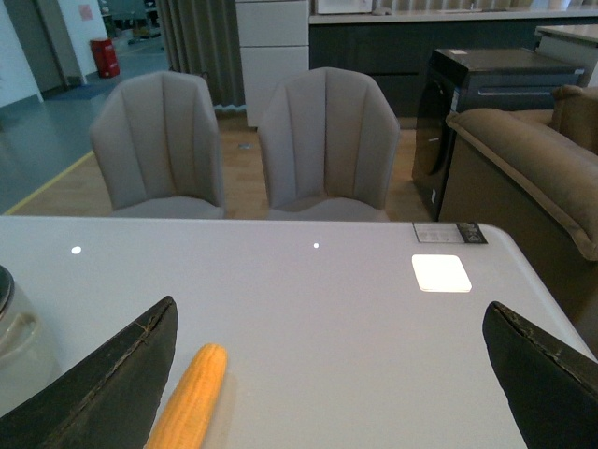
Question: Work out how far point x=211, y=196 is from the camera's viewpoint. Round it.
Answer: 139 centimeters

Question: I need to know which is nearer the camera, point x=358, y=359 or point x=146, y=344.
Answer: point x=146, y=344

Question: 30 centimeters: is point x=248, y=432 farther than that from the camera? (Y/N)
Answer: Y

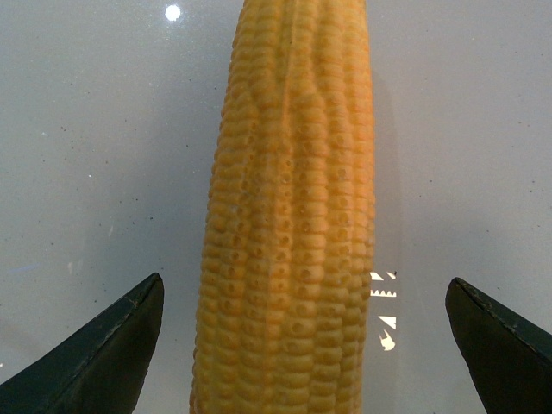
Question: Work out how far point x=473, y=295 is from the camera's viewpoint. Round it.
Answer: 9 centimeters

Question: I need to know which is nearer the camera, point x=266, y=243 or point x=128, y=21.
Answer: point x=266, y=243

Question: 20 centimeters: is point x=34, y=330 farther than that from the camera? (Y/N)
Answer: N

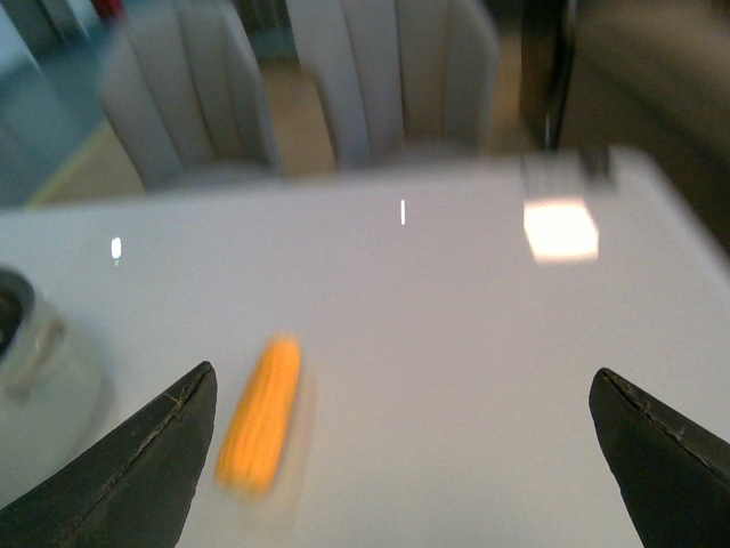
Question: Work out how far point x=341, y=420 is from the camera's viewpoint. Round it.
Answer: 42 centimeters

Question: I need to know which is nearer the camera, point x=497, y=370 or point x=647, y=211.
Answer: point x=497, y=370

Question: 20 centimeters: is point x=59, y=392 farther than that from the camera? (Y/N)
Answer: Y

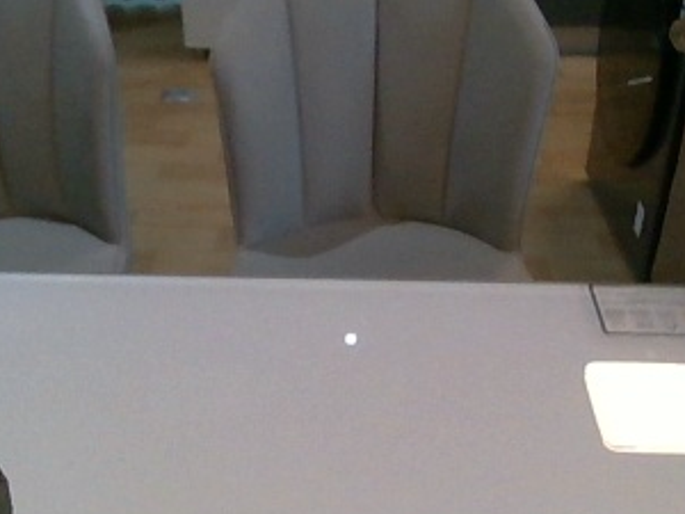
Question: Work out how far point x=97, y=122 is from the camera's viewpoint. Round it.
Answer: 128 centimeters

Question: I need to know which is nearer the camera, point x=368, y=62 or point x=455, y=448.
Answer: point x=455, y=448

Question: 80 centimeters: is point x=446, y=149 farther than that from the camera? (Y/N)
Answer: Y

